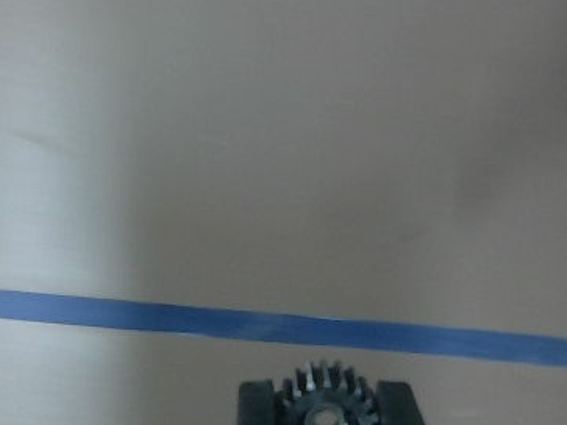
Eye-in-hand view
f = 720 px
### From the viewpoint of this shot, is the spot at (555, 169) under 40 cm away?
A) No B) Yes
B) Yes

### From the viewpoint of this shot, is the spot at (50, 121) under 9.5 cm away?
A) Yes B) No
B) No

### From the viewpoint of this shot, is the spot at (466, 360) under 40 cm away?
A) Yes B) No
A) Yes

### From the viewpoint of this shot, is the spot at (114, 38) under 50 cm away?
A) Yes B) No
A) Yes

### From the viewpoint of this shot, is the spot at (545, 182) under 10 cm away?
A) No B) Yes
A) No

